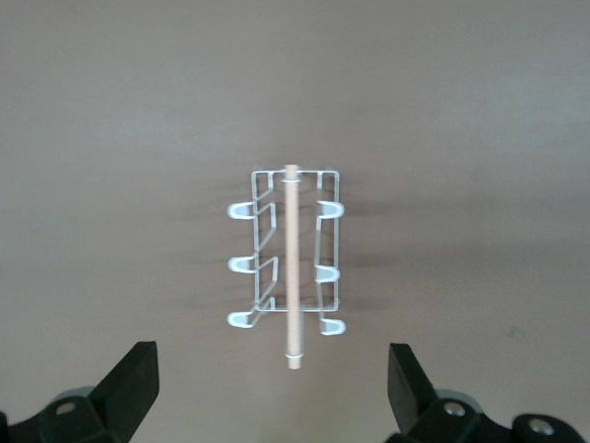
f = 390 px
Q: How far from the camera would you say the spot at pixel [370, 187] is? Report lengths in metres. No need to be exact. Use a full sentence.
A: The estimated depth of the spot at pixel [370, 187] from the camera is 0.62 metres.
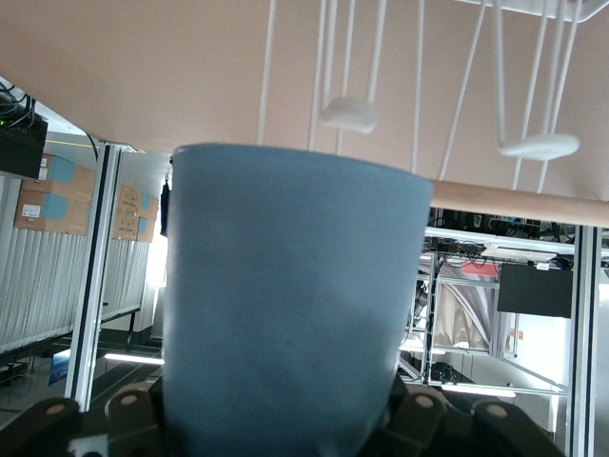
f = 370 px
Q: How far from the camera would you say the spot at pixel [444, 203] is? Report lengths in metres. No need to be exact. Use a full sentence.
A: The estimated depth of the spot at pixel [444, 203] from the camera is 0.18 metres.
